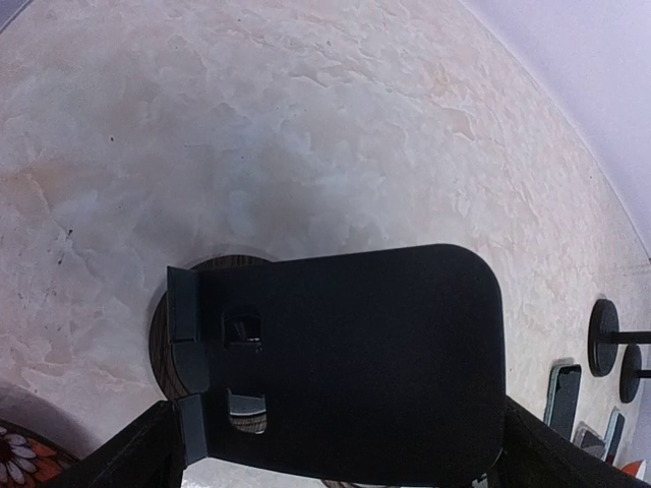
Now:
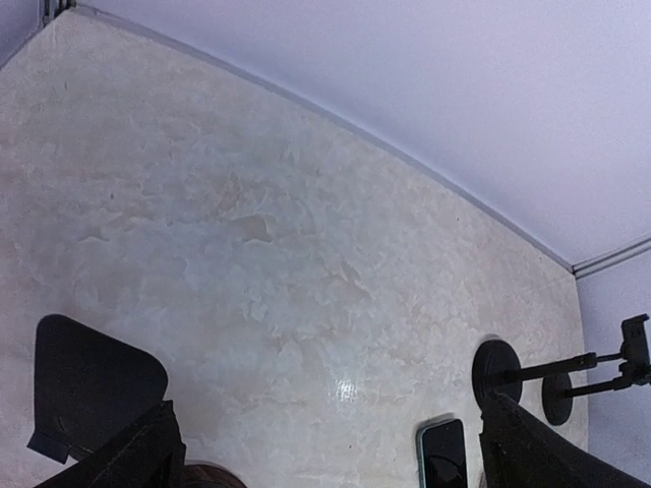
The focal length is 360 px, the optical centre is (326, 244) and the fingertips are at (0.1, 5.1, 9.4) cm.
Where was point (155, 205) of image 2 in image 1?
[373, 67]
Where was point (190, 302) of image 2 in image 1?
[408, 177]
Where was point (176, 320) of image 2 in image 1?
[393, 193]
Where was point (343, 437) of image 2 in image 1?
[508, 358]
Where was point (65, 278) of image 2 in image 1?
[271, 113]
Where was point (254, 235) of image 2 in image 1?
[461, 129]
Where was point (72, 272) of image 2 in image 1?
[281, 109]
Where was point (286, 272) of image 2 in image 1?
[484, 175]
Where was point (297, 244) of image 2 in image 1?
[492, 151]
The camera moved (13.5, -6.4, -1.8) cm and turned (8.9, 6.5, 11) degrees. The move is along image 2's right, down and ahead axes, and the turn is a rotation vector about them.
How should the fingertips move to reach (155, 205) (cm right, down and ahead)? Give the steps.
Same point in image 1: (373, 67)
Lens distortion: too large to triangulate
Estimated depth ≈ 29.2 cm
Right of the camera ≈ -15.1 cm
Down from the camera ≈ -3.4 cm
Offset = (right, down, depth) − fingertips = (-15.1, -3.4, 29.2) − (0.1, 5.1, 9.4) = (-15.2, -8.5, 19.8) cm
Between the fingers? no
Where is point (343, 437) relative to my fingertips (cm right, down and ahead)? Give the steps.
Same point in image 1: (508, 358)
Lens distortion: too large to triangulate
Estimated depth ≈ 30.2 cm
Right of the camera ≈ 1.6 cm
Down from the camera ≈ 18.0 cm
Offset = (right, down, depth) − fingertips = (1.6, 18.0, 30.2) − (0.1, 5.1, 9.4) = (1.5, 12.9, 20.8) cm
Between the fingers? no
